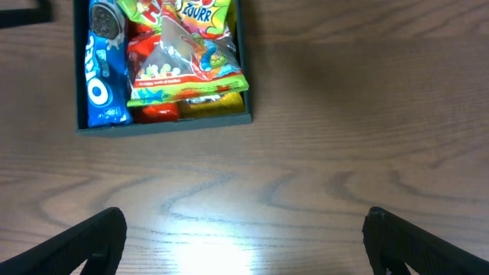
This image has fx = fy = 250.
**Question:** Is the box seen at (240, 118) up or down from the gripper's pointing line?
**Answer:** down

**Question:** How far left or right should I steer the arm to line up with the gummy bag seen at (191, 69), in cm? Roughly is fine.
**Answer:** 5 cm to the left

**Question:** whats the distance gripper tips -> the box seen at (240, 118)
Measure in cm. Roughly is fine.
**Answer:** 20 cm

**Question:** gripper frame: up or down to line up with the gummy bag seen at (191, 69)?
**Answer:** up

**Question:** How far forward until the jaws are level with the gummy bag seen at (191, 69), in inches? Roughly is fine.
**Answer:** 7 in

